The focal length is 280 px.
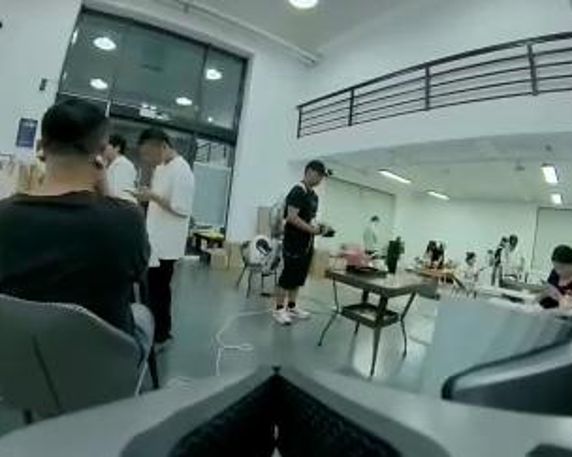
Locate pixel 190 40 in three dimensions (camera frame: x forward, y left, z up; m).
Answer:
(5.066, 1.921, 3.904)

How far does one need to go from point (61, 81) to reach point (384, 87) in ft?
18.167

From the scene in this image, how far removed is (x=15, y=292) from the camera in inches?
18.68

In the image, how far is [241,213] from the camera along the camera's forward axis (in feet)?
19.135

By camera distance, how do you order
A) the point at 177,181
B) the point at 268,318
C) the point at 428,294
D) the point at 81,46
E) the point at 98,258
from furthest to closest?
the point at 428,294 → the point at 81,46 → the point at 268,318 → the point at 177,181 → the point at 98,258

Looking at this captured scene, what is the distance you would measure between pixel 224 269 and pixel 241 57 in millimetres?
4647

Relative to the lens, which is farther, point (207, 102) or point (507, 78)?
point (207, 102)

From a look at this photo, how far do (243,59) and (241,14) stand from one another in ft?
3.333

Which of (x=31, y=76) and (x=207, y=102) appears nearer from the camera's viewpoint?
(x=31, y=76)

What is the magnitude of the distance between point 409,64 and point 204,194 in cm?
446.7

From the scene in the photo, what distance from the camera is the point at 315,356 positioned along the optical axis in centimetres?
214.0

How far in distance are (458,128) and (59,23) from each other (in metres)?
6.440

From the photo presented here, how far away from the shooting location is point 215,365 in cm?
176.5

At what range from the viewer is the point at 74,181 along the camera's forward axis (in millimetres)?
595

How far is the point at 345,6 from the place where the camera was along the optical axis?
456.6 centimetres

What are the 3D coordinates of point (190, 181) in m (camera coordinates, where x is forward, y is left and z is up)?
(1.735, 0.602, 0.301)

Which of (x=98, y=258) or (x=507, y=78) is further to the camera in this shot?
(x=507, y=78)

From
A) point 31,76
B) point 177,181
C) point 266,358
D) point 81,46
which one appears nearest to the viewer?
point 177,181

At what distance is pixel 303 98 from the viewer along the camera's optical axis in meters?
6.409

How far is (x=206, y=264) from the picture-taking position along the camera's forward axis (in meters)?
5.277

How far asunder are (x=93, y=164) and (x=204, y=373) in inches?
58.73

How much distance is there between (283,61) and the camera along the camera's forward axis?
602.8 centimetres

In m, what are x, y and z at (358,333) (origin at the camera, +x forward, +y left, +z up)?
(2.763, -0.742, -1.071)
